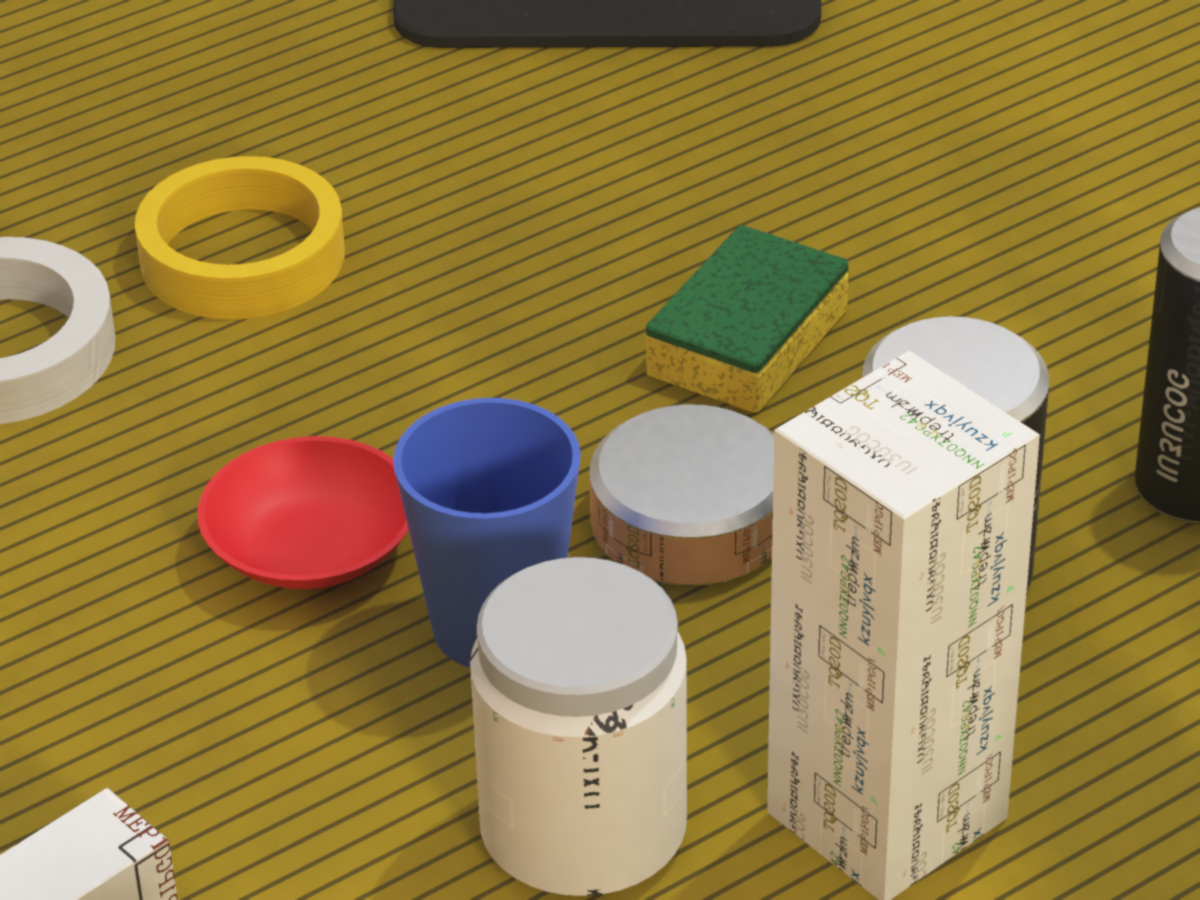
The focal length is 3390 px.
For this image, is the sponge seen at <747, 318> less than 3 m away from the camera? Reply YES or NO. YES.
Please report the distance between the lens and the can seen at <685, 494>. Its depth is about 1.40 m.
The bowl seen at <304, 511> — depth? Depth: 1.45 m.
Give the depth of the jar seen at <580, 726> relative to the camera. I'd say 1.22 m.
